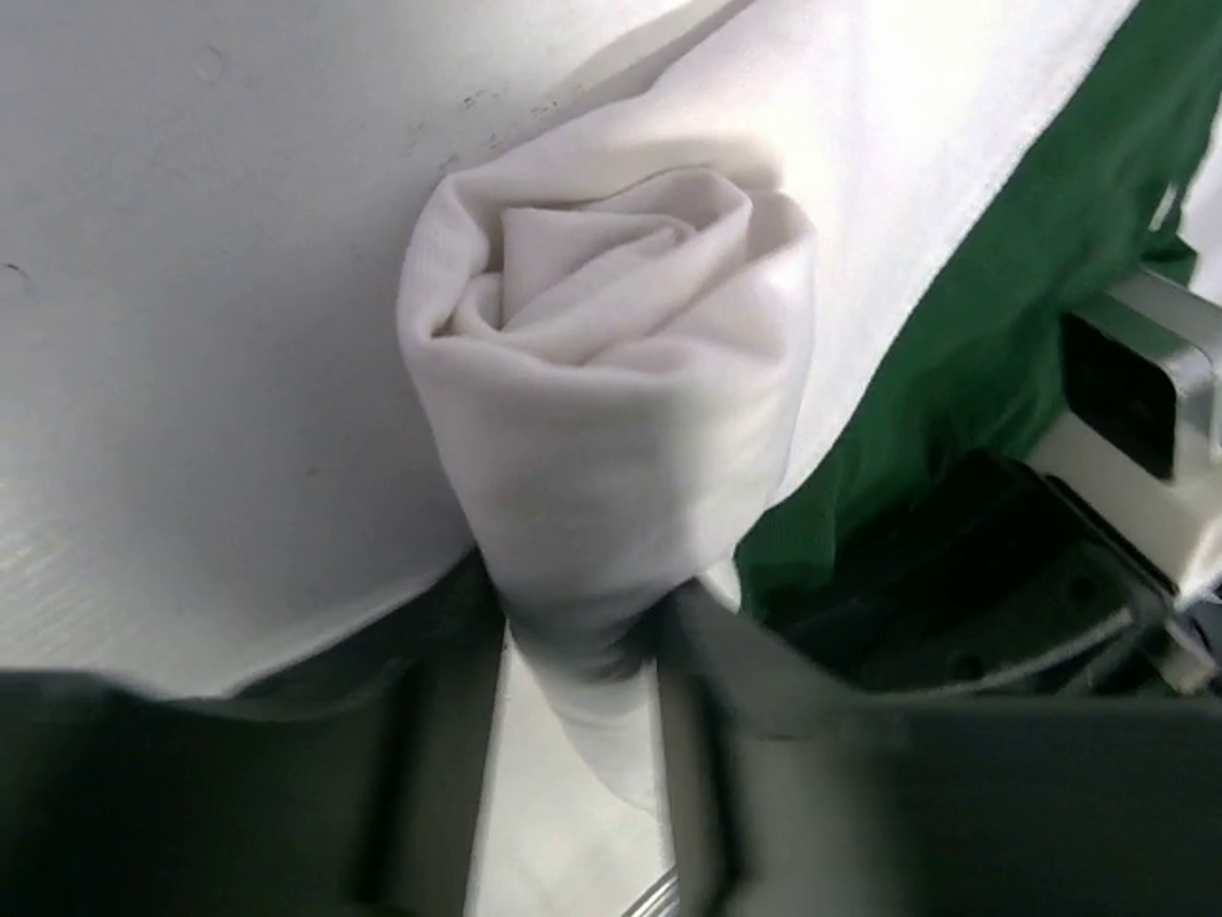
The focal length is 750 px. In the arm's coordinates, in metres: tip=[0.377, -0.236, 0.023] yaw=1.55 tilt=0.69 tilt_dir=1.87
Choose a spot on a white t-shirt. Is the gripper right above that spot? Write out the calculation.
White t-shirt: pixel (611, 363)
Where the gripper would land: (545, 519)
Error right in the image ≈ -0.005 m, after correcting for the viewing angle (in raw pixels, the point is right of the landing spot)
Error up in the image ≈ 0.053 m
Image right, in the arm's axes = (cos(yaw), sin(yaw)) = (cos(1.55), sin(1.55)) = (0.021, 1.000)
Image up, in the arm's axes = (-sin(yaw), cos(yaw)) = (-1.000, 0.021)
Move = error right × image right + error up × image up = -0.005 × (0.021, 1.000) + 0.053 × (-1.000, 0.021) = (-0.053, -0.004) m
Target = tip + move = (0.377, -0.236) + (-0.053, -0.004) = (0.324, -0.240) m
Distance to move = √((-0.053)² + (-0.004)²) = 0.053 m
Lined up (within 0.02 m)? 0.053 ≥ 0.02, so no
